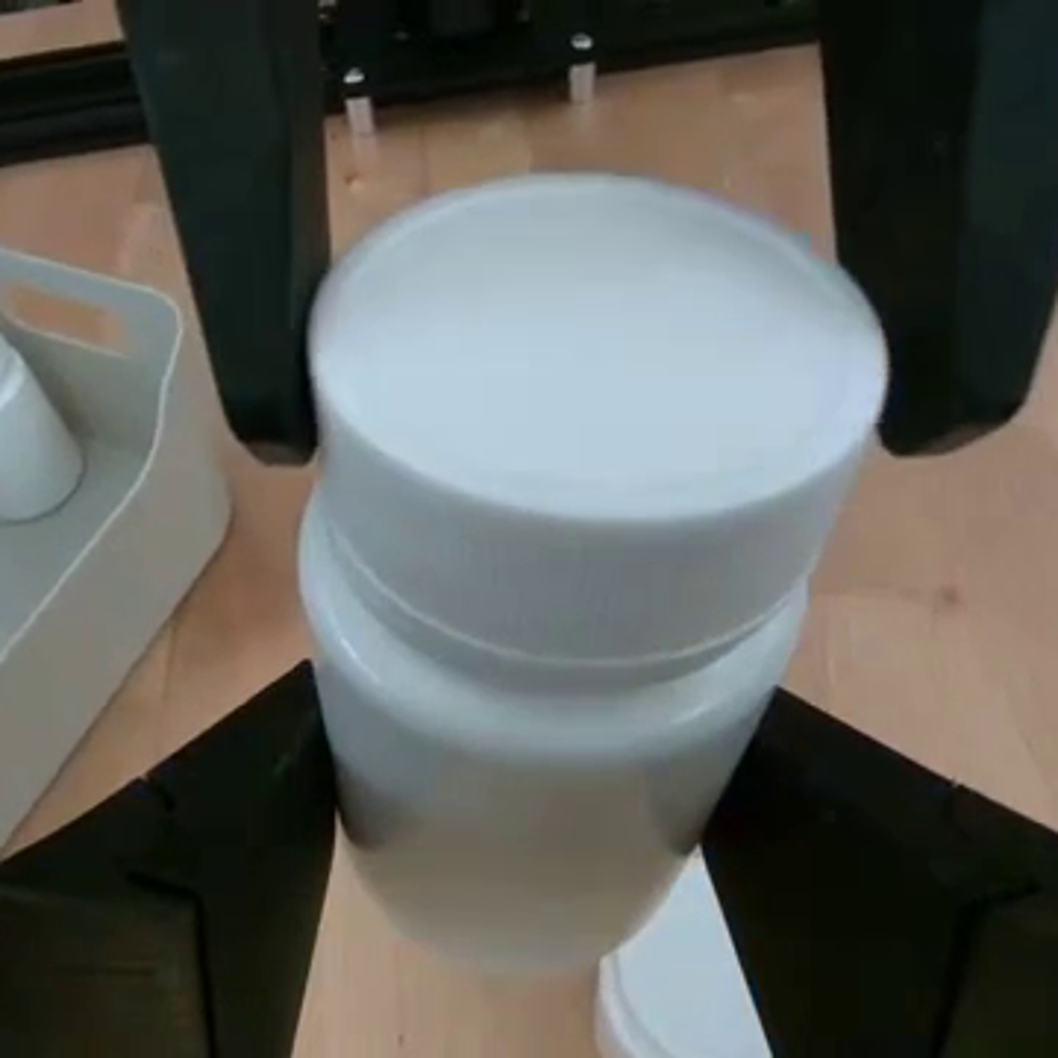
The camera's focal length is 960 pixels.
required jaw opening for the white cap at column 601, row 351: 3.2 centimeters.
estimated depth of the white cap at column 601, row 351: 5.8 centimeters.
